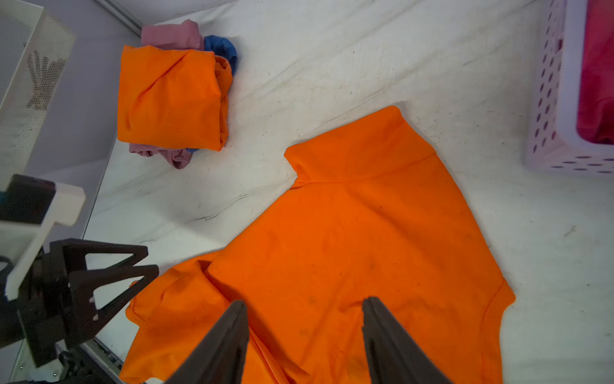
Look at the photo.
lateral correction for the orange t-shirt at 173,84:
22.6 centimeters to the left
Cam view up-or-down from the gripper axis for the orange t-shirt at 173,84:
up
the orange t-shirt at 173,84 offset from the fingertips along pointing direction:
34.0 centimeters
